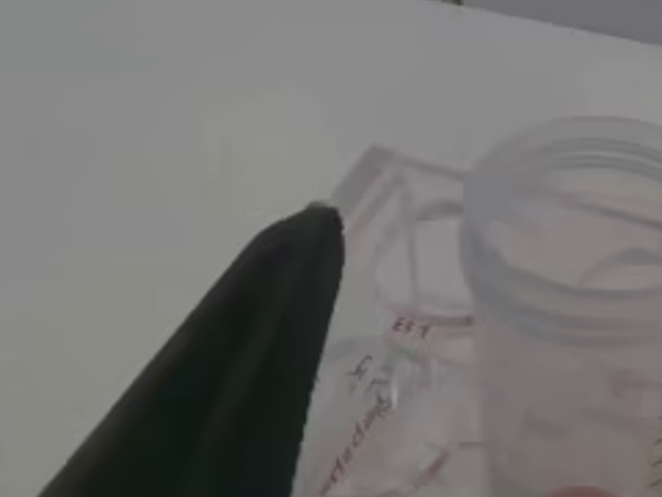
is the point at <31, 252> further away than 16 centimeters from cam Yes.
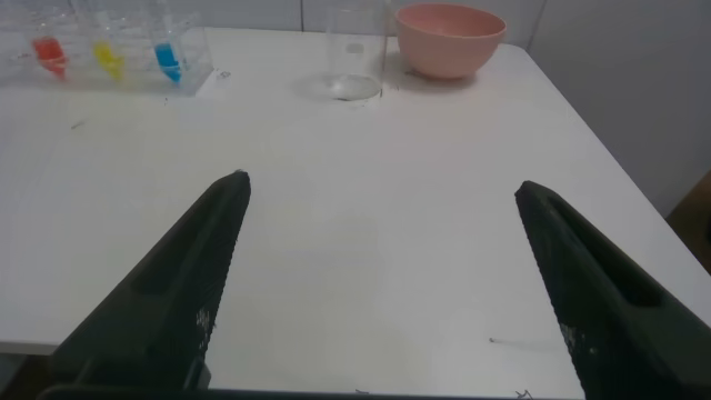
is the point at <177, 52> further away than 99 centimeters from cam No.
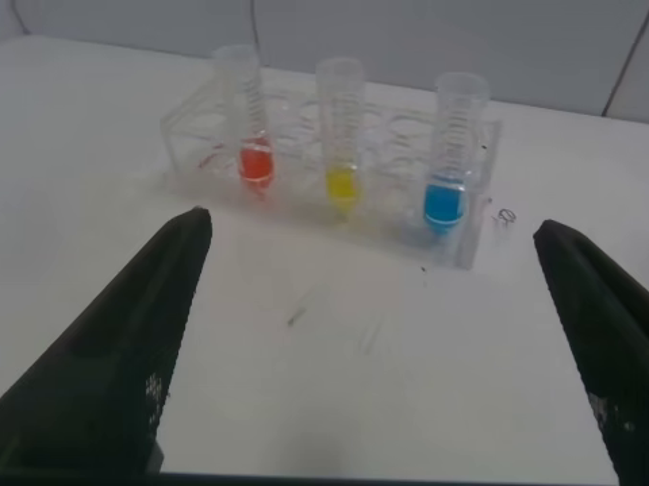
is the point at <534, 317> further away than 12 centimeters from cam Yes.
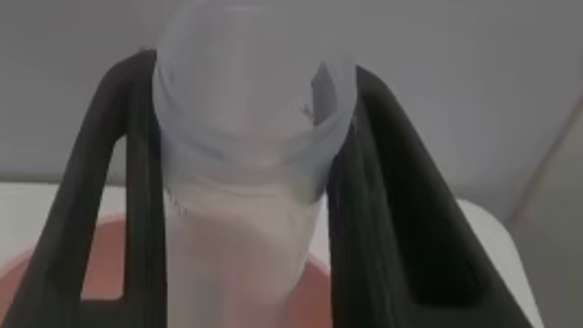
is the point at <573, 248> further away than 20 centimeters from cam Yes.
